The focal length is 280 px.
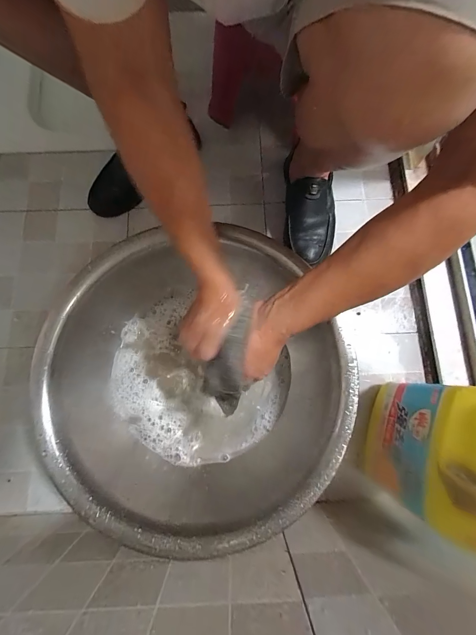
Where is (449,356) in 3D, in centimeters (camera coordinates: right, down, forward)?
(39.7, 7.3, 51.6)

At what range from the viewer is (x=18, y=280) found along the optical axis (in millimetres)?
578

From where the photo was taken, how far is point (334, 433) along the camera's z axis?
1.273ft

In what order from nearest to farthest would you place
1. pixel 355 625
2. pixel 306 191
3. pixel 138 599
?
pixel 355 625 < pixel 138 599 < pixel 306 191

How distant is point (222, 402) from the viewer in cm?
41.5

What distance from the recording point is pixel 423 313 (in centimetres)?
54.7

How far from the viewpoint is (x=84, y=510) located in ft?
1.18

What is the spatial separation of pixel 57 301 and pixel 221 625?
22.63 inches

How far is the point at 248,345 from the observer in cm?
34.7

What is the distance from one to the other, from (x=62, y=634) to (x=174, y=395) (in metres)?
0.30

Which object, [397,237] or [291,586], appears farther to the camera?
[291,586]

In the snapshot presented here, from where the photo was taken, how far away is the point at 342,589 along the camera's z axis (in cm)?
30.2

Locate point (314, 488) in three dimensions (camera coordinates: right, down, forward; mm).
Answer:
(100, 226, 363)

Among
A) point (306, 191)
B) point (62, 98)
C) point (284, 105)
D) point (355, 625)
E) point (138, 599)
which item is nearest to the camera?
point (355, 625)

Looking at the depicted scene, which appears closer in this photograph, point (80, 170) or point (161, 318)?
point (161, 318)

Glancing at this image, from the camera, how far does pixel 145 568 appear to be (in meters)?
0.34

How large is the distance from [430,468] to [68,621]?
42.0 centimetres

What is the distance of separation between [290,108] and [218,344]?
0.55 m

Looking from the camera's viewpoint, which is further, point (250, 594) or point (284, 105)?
point (284, 105)

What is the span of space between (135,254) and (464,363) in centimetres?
61.6

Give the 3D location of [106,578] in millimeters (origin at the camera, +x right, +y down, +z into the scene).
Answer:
(-156, 308, 325)

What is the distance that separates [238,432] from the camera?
0.51m

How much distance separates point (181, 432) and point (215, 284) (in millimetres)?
302
